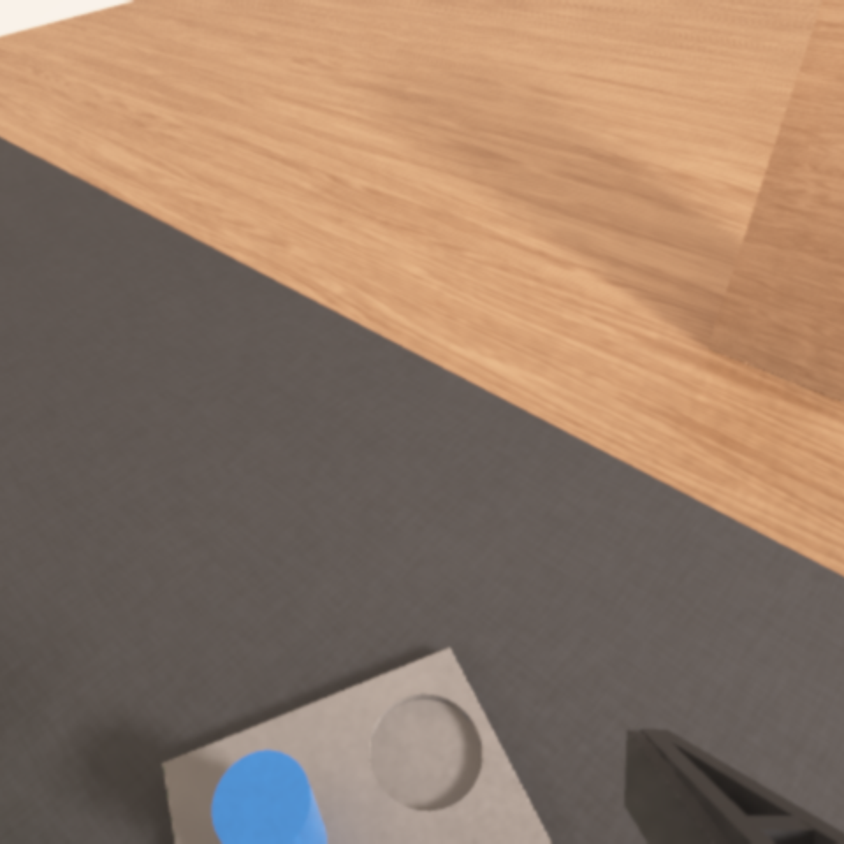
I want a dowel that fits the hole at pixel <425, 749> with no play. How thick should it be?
4.1 centimetres
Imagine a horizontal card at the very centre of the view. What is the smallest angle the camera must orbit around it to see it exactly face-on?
47°
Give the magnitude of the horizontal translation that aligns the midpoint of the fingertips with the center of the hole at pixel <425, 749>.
6.2 centimetres
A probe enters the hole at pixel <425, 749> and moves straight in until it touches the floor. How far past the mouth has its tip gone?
0.5 centimetres
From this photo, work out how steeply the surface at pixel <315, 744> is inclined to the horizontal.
0°
